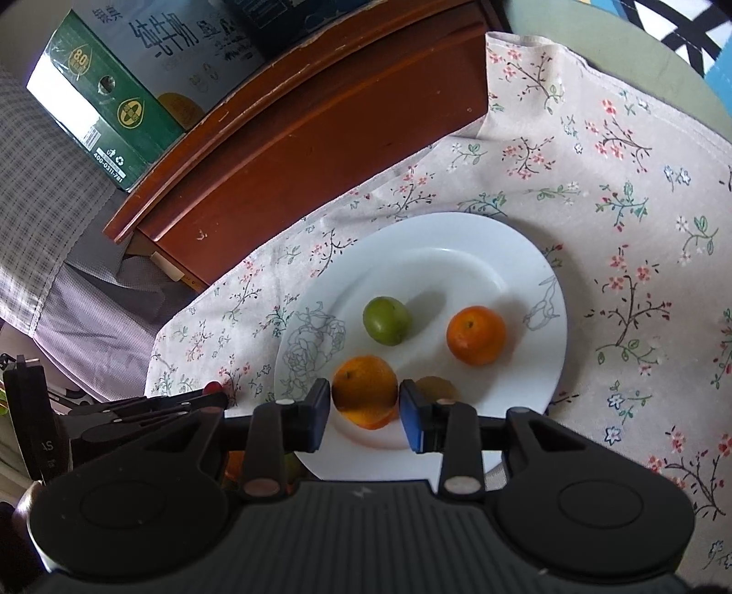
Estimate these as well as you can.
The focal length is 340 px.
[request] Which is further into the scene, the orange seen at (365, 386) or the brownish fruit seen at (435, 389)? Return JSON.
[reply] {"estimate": "brownish fruit"}
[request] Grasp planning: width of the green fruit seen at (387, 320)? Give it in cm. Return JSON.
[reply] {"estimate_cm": 3}
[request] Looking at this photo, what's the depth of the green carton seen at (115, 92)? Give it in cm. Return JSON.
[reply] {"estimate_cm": 20}
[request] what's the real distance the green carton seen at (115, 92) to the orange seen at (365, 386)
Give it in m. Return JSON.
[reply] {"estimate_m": 0.33}
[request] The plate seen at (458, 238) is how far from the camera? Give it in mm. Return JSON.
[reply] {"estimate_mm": 233}
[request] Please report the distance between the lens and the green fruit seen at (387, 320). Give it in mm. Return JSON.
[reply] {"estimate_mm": 207}
